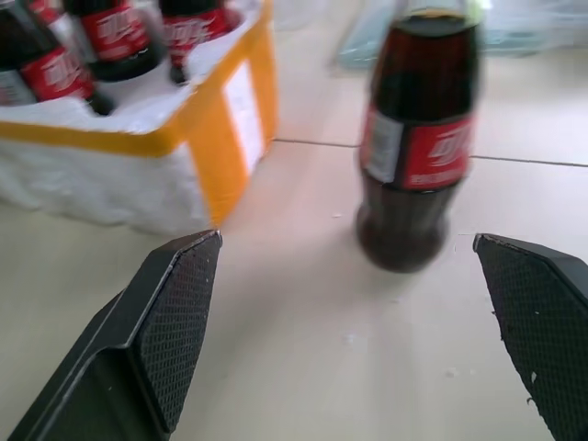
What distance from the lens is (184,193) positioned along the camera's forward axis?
0.690ft

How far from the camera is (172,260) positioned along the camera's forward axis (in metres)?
0.072

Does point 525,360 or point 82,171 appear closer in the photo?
point 525,360

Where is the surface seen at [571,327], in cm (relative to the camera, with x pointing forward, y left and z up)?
(6.4, -5.1, -1.9)

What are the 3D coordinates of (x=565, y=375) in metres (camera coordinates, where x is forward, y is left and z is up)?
(0.066, -0.051, -0.028)

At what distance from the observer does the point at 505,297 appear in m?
0.086

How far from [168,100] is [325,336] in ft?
0.500

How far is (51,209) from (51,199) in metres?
0.015

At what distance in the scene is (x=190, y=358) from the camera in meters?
0.076

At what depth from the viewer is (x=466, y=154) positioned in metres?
0.169

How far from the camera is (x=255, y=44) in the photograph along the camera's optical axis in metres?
0.244

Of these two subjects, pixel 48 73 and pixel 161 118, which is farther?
pixel 48 73

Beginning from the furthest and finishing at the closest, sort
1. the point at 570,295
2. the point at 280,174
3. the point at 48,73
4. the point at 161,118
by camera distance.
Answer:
1. the point at 280,174
2. the point at 48,73
3. the point at 161,118
4. the point at 570,295

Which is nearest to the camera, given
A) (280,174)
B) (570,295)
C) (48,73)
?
(570,295)

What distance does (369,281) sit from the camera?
0.728 feet

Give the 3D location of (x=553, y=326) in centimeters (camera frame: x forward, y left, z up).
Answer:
(6.9, -5.1, -2.0)

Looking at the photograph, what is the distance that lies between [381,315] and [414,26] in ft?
0.481

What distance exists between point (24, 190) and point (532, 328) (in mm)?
291

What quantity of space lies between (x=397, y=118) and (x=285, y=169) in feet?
0.487

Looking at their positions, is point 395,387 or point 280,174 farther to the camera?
point 280,174

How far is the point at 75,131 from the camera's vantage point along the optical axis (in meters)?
0.175

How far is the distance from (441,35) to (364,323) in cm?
14.7

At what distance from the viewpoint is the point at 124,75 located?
285 mm
